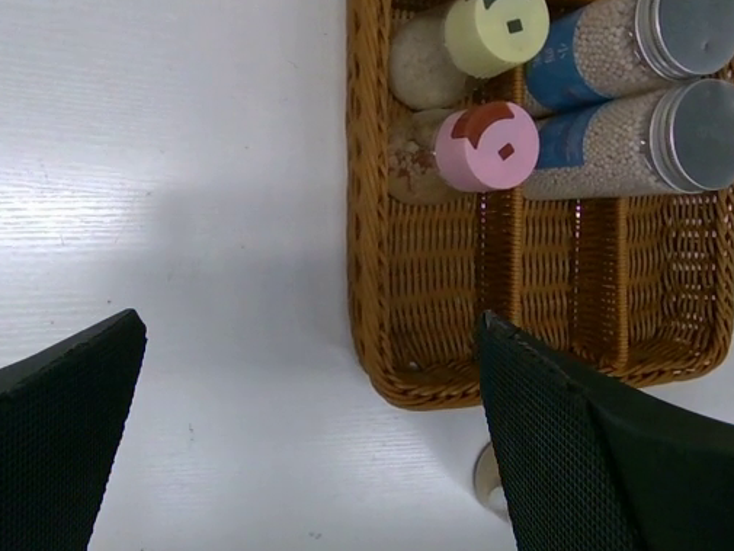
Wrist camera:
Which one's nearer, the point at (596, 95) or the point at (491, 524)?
the point at (596, 95)

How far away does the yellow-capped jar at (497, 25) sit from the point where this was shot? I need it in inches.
11.7 in

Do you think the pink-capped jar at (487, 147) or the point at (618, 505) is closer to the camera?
the point at (618, 505)

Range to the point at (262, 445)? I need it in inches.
15.4 in

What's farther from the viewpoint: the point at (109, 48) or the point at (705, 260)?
the point at (705, 260)

